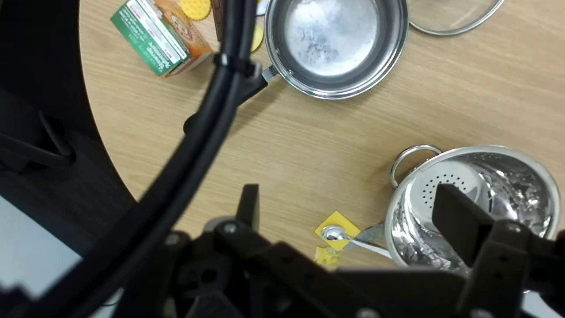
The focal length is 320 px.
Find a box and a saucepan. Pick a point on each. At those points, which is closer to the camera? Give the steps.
Box: pixel (161, 37), depth ≈ 39.8 cm
Saucepan: pixel (333, 37), depth ≈ 49.1 cm
Comparison: 39.8 < 49.1
Closer: box
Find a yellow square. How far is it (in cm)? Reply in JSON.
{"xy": [337, 217], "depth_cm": 60.0}
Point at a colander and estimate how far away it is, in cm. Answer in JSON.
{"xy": [512, 176], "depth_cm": 48.6}
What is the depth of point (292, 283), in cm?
8.3
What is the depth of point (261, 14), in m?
0.487
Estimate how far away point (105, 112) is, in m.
0.565
